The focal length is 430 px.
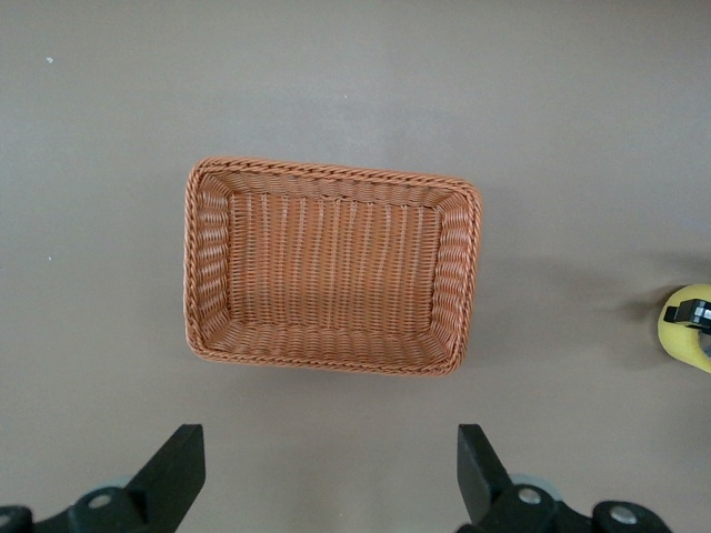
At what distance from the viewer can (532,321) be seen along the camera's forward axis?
1.936ft

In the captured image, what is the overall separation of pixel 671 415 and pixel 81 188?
2.857 ft

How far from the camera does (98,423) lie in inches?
23.40

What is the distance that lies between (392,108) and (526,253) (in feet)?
0.849

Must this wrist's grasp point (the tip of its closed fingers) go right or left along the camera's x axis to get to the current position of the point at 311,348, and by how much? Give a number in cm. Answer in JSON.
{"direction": "left", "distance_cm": 5.0}

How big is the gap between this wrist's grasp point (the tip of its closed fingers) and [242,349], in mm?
392

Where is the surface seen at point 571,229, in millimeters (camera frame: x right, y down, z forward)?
(284, -56, 572)

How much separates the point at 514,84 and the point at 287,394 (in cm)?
50.5

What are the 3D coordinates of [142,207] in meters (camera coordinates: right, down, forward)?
(-0.277, -0.082, 0.548)

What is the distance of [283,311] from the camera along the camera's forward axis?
57.6 centimetres

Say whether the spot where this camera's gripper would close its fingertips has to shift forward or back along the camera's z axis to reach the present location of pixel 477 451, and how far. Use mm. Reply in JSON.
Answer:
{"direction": "back", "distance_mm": 36}

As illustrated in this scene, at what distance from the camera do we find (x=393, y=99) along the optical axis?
538 mm

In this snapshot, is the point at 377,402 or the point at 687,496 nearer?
the point at 377,402

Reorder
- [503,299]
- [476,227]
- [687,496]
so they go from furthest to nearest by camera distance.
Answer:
[687,496] > [503,299] > [476,227]

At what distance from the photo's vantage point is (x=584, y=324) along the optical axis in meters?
0.594

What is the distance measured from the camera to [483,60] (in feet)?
1.749

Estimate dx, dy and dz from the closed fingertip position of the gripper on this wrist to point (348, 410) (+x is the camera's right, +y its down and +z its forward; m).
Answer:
(-0.005, 0.132, 0.437)

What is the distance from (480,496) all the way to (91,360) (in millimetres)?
609

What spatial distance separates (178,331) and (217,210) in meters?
0.177

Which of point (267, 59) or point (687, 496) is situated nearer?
point (267, 59)

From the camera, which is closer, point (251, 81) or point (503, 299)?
point (251, 81)

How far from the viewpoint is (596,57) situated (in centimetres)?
53.7

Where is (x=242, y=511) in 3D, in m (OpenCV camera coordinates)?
(-0.169, 0.349, 0.621)

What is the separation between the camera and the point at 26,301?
0.563 m

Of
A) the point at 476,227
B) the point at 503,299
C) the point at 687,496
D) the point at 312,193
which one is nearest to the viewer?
the point at 476,227

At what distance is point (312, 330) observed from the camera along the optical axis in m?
0.577

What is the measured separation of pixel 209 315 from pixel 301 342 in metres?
0.120
